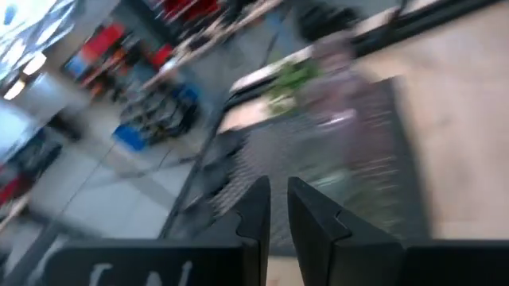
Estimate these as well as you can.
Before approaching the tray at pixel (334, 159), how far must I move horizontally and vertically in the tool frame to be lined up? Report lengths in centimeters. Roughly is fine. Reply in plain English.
Move 7cm right and 5cm down.
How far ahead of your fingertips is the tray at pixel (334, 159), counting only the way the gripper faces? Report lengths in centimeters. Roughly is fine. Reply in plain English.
Roughly 16cm.
